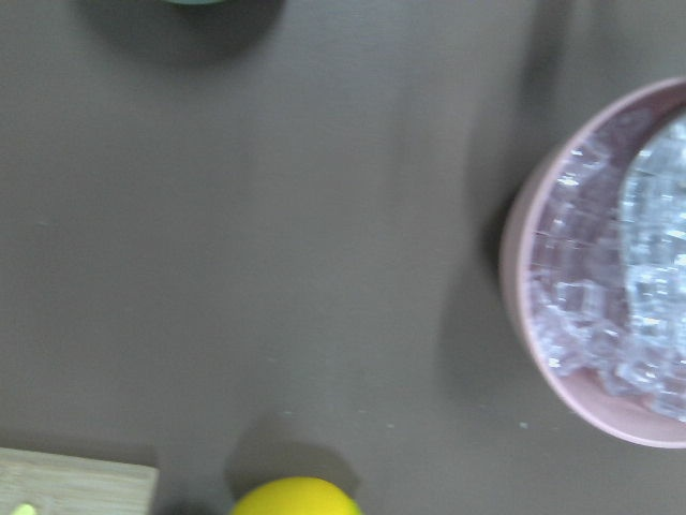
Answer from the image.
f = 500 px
Query: point column 545, row 449 further than 280 millimeters from cam
Result: yes
Query: What's the range from the camera to point column 349, row 423?
Result: 350 millimeters
Query: How much is the distance from point column 398, row 459 to point column 164, row 107?
Result: 289 millimeters
Query: Estimate the camera's range to point column 398, row 459.
Result: 357 millimeters
Query: From the camera, how far is point column 190, row 234?
Result: 328 millimeters
Query: camera to point column 164, row 107 distance pls
Result: 319 millimeters
